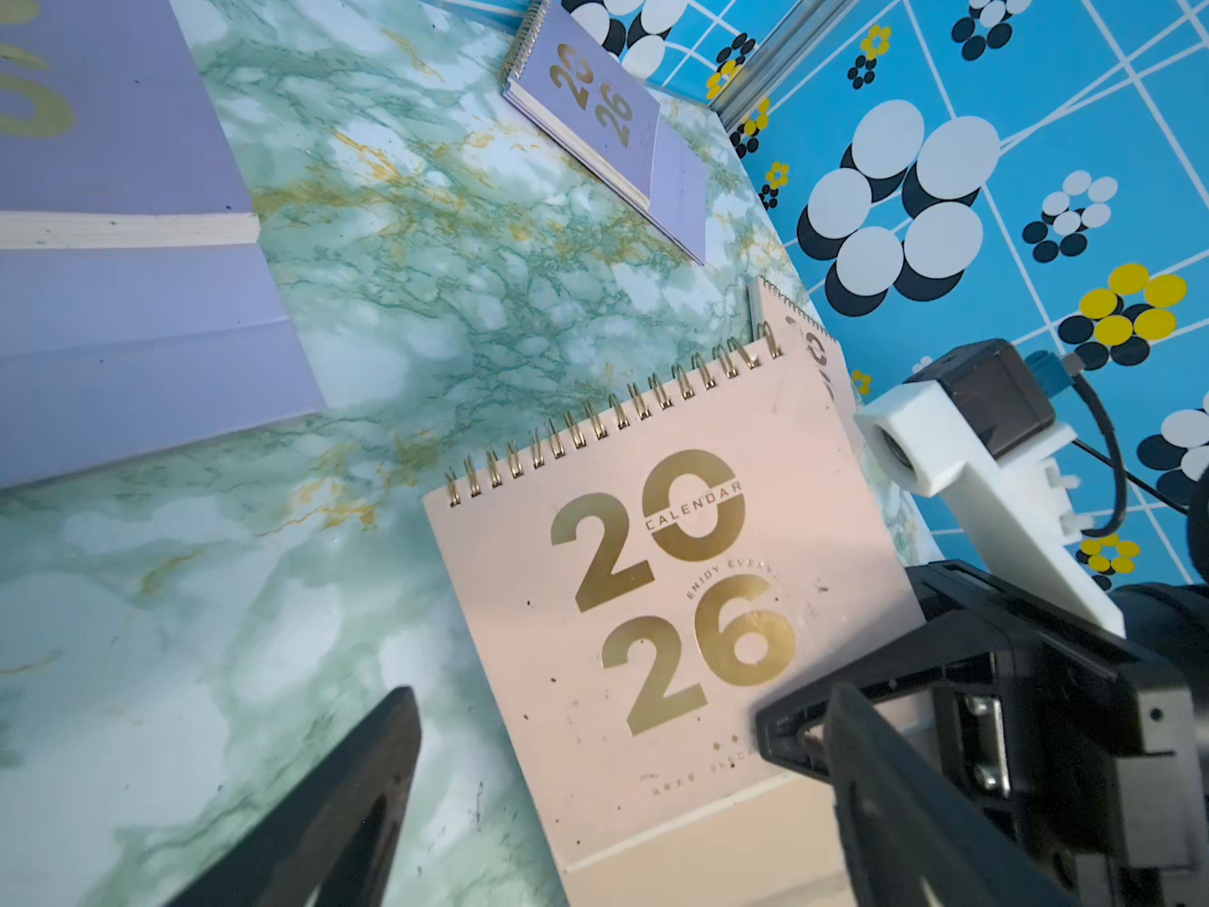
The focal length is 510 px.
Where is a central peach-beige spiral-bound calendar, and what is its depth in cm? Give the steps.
Location: (672, 552)
Opposite edges: (498, 704), (896, 559)
Size in pixels = √((896 − 498)² + (704 − 559)²) = 424 px
True size ≈ 14.2 cm
Depth = focal length × true size ÷ size in pixels = 510 × 14.2 ÷ 424 = 17.1 cm
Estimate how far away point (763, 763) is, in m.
0.174
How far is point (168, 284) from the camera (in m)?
0.190
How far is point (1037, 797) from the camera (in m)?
0.151
